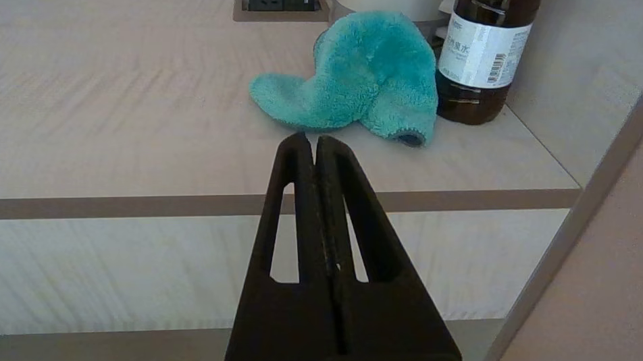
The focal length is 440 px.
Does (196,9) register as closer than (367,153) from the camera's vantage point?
No

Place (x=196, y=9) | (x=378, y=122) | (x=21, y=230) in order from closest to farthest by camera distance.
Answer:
(x=21, y=230), (x=378, y=122), (x=196, y=9)

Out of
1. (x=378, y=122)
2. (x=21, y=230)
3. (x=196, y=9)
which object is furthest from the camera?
(x=196, y=9)

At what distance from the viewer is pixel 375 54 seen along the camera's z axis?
1.259ft

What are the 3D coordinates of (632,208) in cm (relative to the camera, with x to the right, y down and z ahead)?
(22.1, 2.0, 32.7)

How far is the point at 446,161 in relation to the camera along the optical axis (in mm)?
354

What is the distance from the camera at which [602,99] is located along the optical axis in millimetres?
320

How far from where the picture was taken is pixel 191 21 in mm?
560

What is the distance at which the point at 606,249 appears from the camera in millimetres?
352

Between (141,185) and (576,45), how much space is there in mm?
343

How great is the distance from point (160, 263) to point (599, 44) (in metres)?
0.36

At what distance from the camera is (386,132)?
1.188 feet

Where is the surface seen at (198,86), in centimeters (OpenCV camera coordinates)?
(-12.6, -9.6, 43.1)

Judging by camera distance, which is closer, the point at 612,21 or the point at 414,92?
the point at 612,21

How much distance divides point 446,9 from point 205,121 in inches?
10.71

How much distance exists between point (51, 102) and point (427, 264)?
37.4 centimetres

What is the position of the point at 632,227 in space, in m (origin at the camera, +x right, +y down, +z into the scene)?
(0.222, 0.034, 0.329)

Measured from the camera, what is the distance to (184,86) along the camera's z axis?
1.415ft

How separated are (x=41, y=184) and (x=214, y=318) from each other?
0.19 meters

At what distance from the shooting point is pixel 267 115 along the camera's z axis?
0.40 metres

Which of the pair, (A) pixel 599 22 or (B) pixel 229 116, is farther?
(B) pixel 229 116

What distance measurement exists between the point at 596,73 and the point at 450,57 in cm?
10.4

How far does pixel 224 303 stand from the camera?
38.3cm
